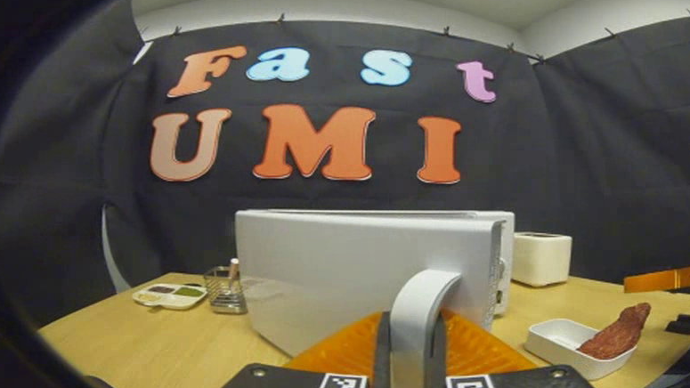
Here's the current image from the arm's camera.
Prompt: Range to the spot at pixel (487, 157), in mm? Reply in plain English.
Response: The spot at pixel (487, 157) sits about 891 millimetres away.

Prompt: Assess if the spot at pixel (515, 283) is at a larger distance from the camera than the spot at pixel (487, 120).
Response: Nope.

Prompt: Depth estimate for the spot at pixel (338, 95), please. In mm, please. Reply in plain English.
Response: I'd say 943 millimetres.

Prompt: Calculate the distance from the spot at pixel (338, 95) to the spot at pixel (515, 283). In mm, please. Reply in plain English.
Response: Looks like 868 millimetres.

